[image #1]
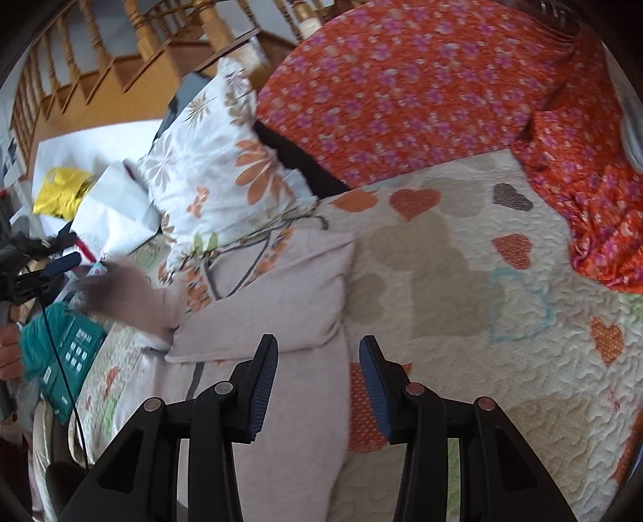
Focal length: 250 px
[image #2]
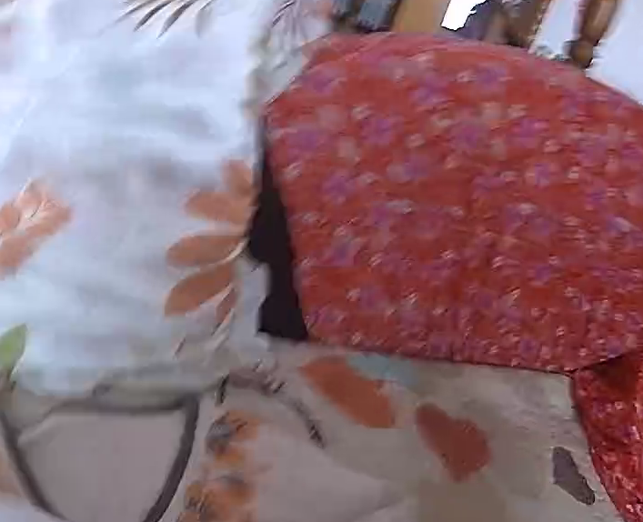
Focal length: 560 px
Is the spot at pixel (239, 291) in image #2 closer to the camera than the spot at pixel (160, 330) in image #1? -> Nope
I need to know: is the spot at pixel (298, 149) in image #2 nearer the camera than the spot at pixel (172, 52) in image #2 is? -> Nope
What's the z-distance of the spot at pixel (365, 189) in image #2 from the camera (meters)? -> ~0.535m
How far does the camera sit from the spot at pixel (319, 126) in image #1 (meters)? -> ~0.439m
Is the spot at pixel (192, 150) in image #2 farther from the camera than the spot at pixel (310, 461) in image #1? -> Yep
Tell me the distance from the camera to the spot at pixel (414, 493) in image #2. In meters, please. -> ~0.443m
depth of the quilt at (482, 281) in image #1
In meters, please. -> ~0.236m
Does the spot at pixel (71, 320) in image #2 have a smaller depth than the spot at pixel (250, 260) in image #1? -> Yep
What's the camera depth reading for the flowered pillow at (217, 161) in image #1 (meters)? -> ~0.443m
